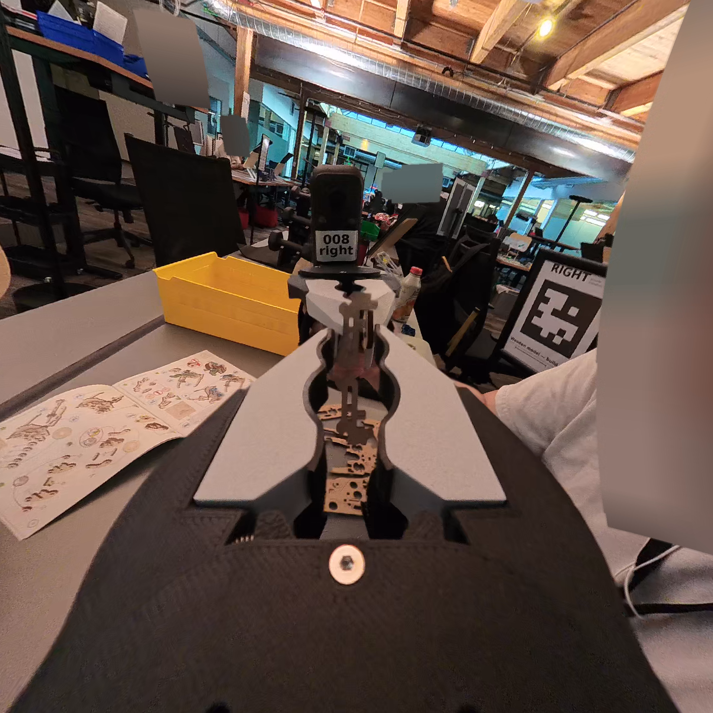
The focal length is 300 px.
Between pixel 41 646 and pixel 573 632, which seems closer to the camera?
pixel 573 632

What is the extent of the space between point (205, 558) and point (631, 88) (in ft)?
23.414

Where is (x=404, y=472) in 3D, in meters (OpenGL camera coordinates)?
(0.011, -0.027, -0.069)

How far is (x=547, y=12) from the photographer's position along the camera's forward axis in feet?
11.841

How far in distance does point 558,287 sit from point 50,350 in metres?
1.002

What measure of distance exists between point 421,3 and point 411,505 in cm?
632.4

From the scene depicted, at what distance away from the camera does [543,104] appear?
4595 mm

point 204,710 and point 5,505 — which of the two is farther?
point 5,505

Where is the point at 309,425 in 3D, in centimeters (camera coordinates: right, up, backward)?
(-1.3, -1.9, -8.2)

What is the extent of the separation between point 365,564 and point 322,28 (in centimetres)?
662.9

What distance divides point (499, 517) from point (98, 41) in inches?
103.02

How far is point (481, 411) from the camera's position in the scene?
0.281ft

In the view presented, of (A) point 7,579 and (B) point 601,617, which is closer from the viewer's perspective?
(B) point 601,617

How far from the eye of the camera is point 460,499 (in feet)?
0.209

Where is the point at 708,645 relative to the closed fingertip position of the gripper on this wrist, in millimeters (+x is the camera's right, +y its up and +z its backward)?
(241, -212, -51)

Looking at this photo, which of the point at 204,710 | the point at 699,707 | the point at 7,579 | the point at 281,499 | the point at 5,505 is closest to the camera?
the point at 204,710

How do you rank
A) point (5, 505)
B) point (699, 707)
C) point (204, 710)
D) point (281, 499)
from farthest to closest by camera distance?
point (5, 505)
point (699, 707)
point (281, 499)
point (204, 710)

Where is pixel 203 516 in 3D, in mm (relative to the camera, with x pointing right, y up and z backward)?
(-31, -33, -61)

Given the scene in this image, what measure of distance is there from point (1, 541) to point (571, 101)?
6.871 m

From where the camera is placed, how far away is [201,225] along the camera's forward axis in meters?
1.090

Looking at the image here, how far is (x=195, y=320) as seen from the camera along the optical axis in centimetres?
56.4

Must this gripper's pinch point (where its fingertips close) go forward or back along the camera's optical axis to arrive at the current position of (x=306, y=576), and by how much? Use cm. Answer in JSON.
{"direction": "back", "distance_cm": 10.4}

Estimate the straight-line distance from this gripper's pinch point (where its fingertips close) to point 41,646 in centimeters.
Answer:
30.0

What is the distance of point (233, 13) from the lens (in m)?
4.456

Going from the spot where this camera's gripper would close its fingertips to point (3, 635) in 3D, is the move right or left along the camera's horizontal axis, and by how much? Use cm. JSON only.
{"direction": "left", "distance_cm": 23.5}

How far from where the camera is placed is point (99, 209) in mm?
2263

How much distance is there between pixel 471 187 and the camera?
180.1 cm
